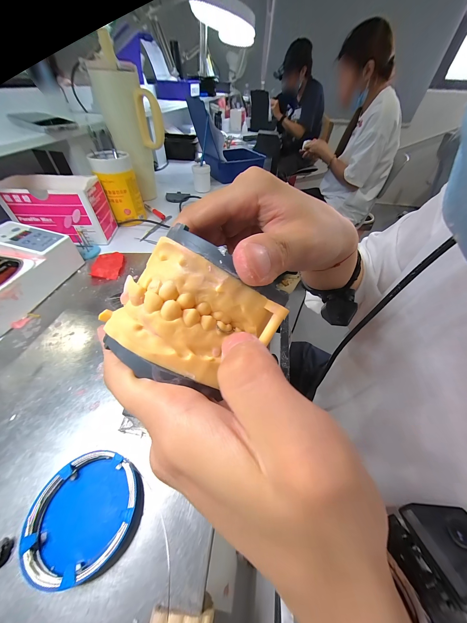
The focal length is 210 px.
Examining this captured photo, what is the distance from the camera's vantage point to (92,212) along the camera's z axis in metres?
0.390

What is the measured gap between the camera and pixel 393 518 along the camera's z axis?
13.0 centimetres

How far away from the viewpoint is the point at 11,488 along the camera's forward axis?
18.3cm

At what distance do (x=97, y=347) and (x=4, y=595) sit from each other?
0.666ft

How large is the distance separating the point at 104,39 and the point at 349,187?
3.458 ft

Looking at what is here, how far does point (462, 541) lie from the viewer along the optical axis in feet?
0.333

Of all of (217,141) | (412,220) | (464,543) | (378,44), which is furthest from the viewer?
(378,44)

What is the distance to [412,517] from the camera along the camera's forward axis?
4.53 inches

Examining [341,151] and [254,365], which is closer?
[254,365]

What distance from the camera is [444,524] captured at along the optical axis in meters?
0.108

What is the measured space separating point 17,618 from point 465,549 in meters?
0.278

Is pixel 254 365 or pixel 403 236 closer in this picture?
pixel 254 365

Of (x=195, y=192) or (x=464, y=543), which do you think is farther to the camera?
(x=195, y=192)

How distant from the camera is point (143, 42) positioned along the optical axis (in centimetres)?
78.4

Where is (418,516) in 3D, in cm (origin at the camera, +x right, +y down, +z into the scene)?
(10.2, 11.3, 11.3)

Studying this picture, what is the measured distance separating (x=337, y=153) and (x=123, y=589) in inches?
57.84

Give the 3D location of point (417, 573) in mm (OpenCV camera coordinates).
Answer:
(97, 137, 108)

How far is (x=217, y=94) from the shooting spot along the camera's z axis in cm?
130.5

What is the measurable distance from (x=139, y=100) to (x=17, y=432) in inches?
24.61

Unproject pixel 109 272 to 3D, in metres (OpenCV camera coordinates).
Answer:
(-0.221, -0.070, 0.367)

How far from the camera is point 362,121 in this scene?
0.914m

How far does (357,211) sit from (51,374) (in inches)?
54.34

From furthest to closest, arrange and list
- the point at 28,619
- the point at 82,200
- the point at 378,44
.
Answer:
the point at 378,44, the point at 82,200, the point at 28,619
